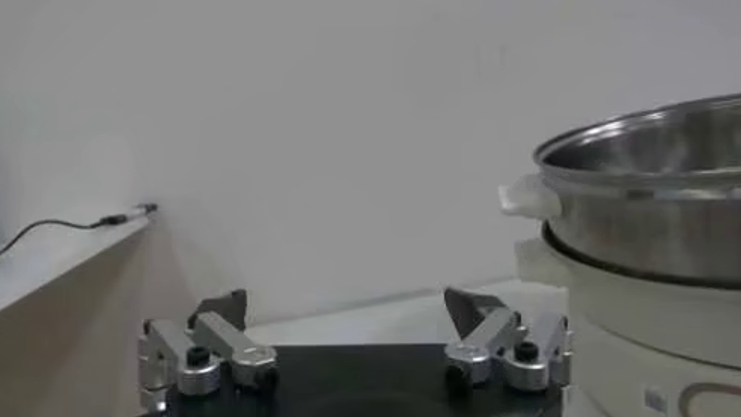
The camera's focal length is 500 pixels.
* **the handle located at (529, 199) aperture needed:** 48 millimetres
